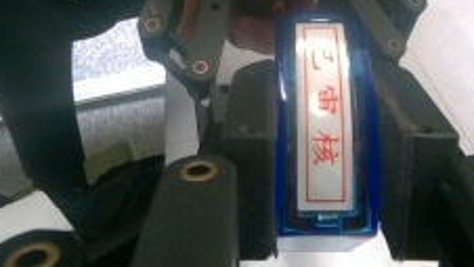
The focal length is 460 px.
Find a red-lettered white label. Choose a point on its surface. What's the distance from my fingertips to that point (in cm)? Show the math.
Where the fingertips would meet: pixel (314, 99), depth ≈ 11.2 cm
Red-lettered white label: pixel (326, 183), depth ≈ 8.4 cm
Ahead = object depth − fingertip depth = 8.4 − 11.2 = -2.8 cm
Right of the fingertips ≈ 0.0 cm
Down from the fingertips ≈ 1.4 cm
Straight-line distance = √(ahead² + right² + down²) = √((-2.8)² + 0.0² + 1.4²) = 3.1 cm
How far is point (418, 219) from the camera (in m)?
0.077
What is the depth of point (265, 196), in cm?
7.6
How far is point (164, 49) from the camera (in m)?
0.159
